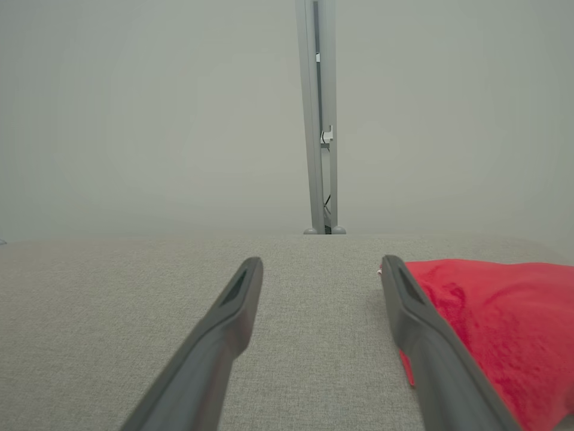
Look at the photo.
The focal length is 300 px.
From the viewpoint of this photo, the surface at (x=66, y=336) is 33.3 cm away.
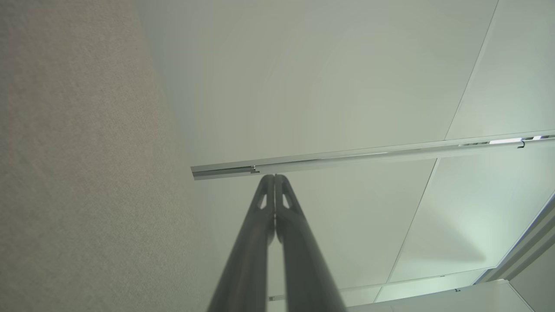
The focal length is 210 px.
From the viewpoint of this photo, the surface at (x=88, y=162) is 17.2 cm away.
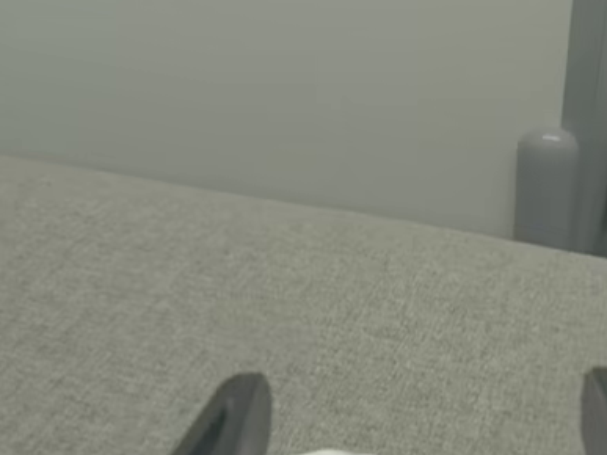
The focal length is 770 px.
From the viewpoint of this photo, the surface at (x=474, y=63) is 44.8 cm away.
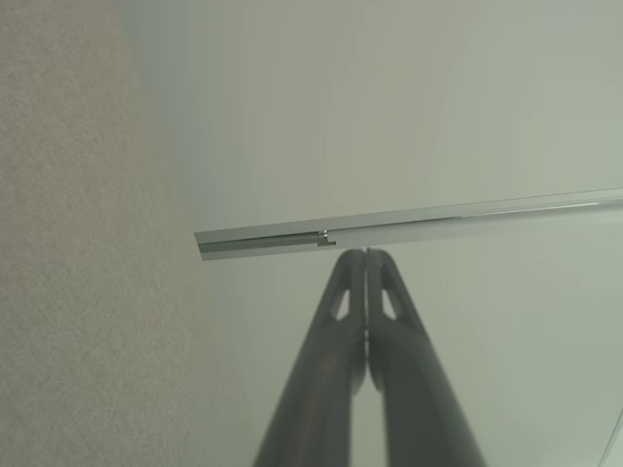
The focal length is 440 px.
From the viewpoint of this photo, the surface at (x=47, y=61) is 23.5 cm away.
